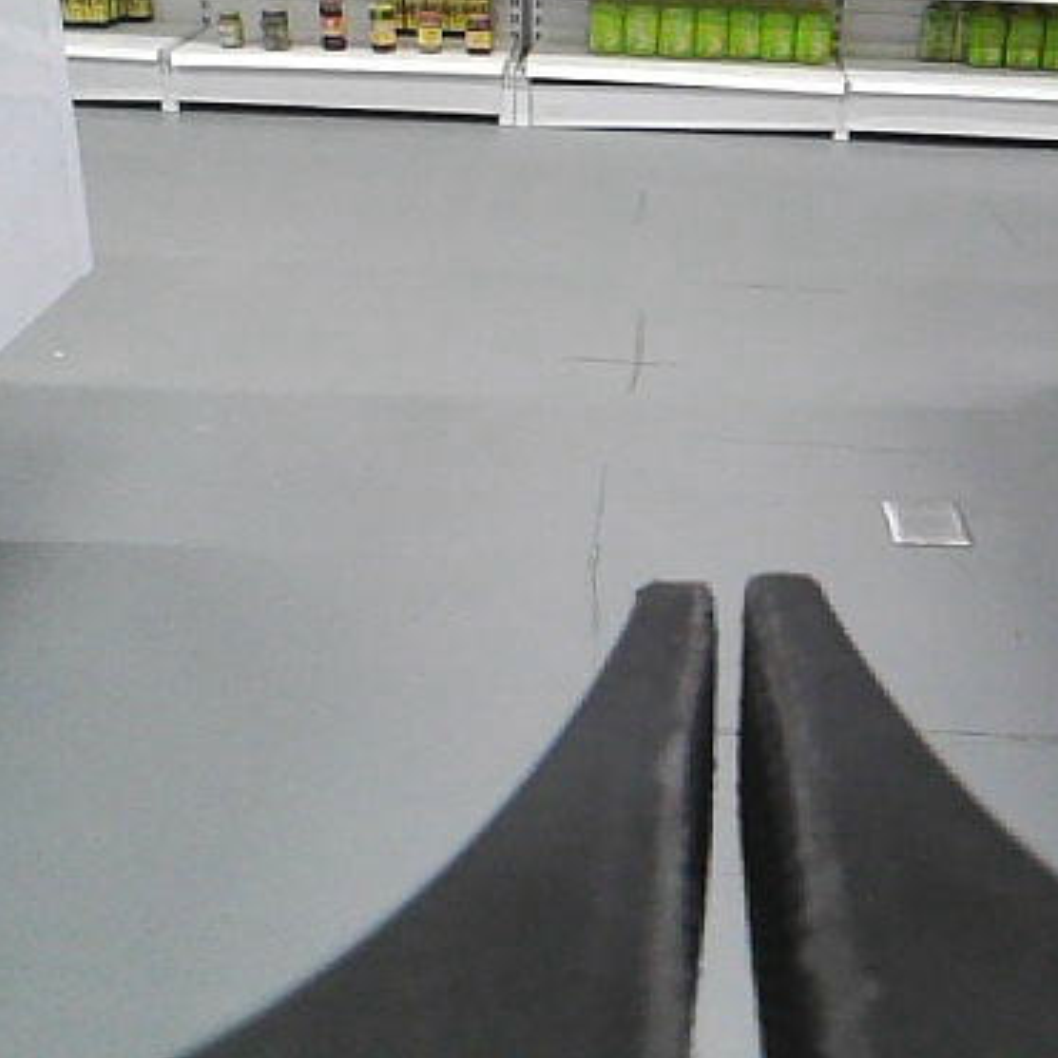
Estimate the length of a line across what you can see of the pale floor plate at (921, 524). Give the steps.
Actual span ≈ 11.5 cm
Edge pixels: (884, 523), (964, 527)
Span in the image = √((964 - 884)² + (527 - 523)²) = 80 px
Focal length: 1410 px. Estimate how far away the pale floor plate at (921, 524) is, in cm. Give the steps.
Distance = focal length × actual span / span in the image = 1410 × 11.5 / 80 = 202.7 cm
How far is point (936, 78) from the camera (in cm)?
408.4
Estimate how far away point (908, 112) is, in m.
3.996
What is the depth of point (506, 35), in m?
4.191
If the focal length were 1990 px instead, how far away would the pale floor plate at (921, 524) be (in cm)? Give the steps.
Distance = focal length × actual span / span in the image = 1990 × 11.5 / 80 = 286.1 cm
